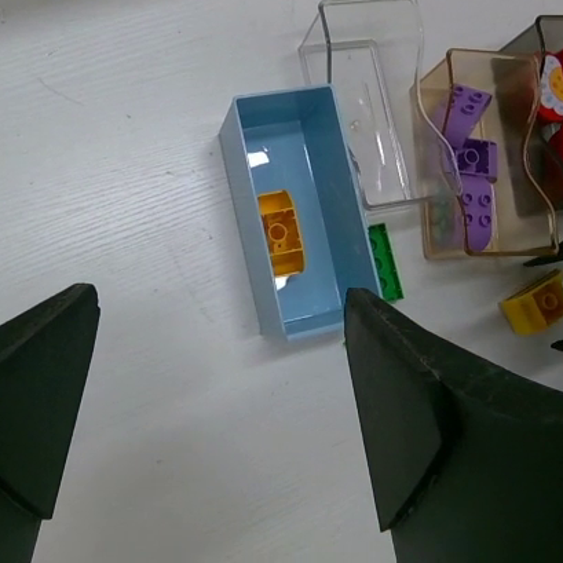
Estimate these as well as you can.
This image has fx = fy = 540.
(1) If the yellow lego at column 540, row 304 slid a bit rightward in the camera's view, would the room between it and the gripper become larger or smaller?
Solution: larger
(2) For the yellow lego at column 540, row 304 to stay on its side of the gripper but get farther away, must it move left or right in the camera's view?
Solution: right
